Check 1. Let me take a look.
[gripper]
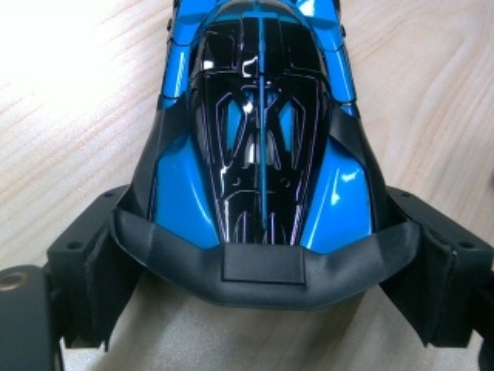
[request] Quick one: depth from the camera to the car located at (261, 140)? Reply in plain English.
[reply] Looks like 8 centimetres.
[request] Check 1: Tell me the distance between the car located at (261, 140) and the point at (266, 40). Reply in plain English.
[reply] That's roughly 3 centimetres.
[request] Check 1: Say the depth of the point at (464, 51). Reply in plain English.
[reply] Roughly 16 centimetres from the viewpoint.
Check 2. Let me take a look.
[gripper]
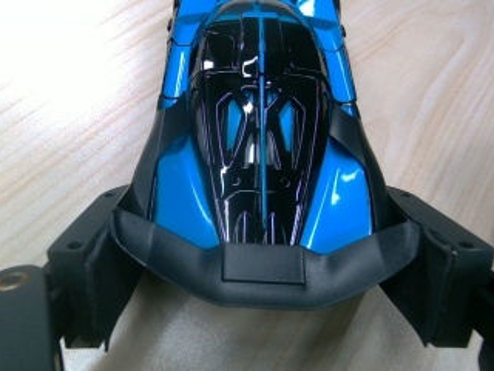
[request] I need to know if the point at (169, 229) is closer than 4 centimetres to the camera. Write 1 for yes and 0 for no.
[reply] 0
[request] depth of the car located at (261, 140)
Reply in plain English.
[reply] It's about 8 centimetres away.
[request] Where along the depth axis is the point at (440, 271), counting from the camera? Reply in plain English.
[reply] About 7 centimetres from the camera.
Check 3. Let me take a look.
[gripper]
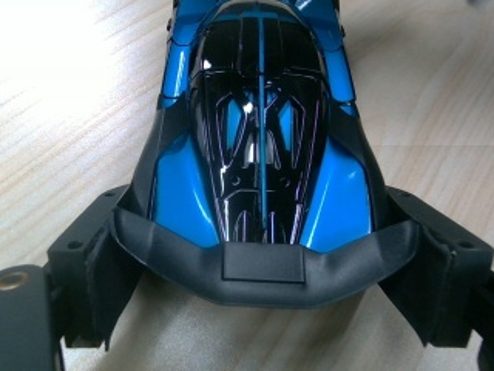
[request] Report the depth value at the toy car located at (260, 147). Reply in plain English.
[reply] It's 8 centimetres away.
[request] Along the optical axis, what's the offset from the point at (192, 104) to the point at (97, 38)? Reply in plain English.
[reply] The gap is 7 centimetres.
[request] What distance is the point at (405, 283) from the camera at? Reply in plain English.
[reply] Looks like 8 centimetres.
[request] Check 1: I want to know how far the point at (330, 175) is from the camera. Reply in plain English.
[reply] About 8 centimetres.
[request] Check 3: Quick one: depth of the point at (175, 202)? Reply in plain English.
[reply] Depth: 7 centimetres.
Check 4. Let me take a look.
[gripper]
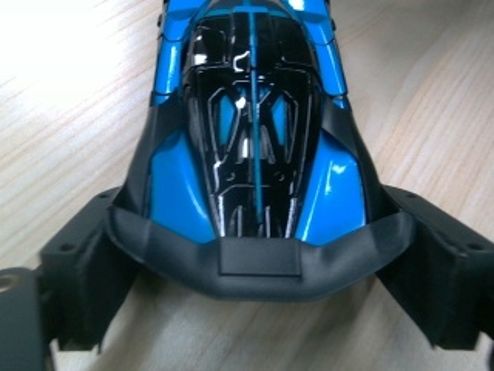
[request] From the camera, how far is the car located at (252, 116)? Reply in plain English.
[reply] The car located at (252, 116) sits about 8 centimetres away.
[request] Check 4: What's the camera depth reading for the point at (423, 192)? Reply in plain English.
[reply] I'd say 12 centimetres.
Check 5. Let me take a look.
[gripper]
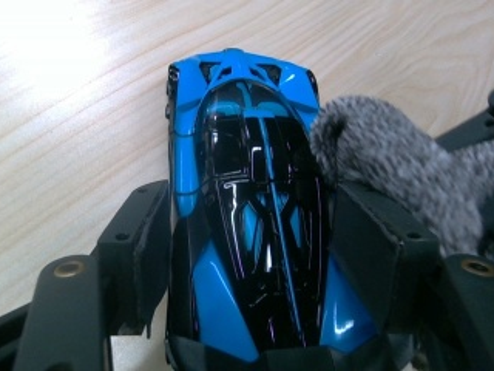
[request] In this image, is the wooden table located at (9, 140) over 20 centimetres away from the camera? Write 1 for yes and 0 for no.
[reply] 0
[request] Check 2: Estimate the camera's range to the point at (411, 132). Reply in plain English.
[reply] Close to 14 centimetres.
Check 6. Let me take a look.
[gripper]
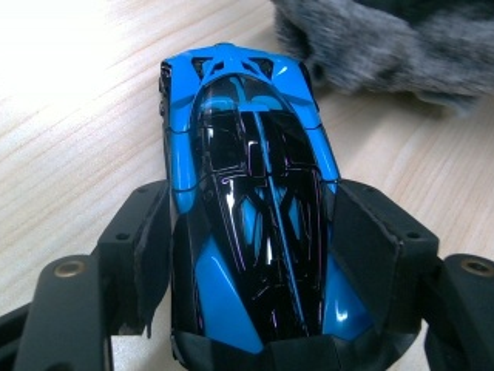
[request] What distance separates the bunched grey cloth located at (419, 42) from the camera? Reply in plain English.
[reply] Approximately 15 centimetres.
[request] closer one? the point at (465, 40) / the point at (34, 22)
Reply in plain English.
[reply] It's the point at (465, 40).
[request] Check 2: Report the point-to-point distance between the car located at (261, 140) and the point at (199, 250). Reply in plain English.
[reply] I'd say 3 centimetres.
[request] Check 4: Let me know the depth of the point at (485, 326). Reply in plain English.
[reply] 6 centimetres from the camera.
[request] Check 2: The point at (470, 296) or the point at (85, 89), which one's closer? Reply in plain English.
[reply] The point at (470, 296) is the nearer one.
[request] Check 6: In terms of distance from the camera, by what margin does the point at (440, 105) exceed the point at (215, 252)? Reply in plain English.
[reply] Looks like 11 centimetres.
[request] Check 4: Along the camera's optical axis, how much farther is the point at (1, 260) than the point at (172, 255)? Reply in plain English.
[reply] It's 4 centimetres deeper.
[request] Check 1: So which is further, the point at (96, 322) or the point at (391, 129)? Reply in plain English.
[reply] The point at (391, 129) lies farther out.
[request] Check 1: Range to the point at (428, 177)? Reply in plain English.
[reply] Around 13 centimetres.
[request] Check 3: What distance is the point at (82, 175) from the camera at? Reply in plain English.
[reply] 12 centimetres, roughly.
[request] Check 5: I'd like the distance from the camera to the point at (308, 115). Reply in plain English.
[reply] It's roughly 13 centimetres from the lens.
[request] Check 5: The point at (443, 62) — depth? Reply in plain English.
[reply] Somewhere near 22 centimetres.
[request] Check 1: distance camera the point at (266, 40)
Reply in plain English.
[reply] 9 centimetres, roughly.
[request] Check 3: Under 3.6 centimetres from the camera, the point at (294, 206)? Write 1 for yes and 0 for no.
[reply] 0
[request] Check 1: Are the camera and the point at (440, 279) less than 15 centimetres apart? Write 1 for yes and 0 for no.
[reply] 1
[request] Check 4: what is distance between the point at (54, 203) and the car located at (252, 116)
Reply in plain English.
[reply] They're about 8 centimetres apart.
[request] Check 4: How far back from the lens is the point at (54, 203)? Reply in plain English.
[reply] 11 centimetres or so.
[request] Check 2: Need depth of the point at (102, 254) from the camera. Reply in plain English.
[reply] Roughly 6 centimetres from the viewpoint.
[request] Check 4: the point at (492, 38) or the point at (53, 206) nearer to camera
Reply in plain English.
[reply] Closer: the point at (53, 206)
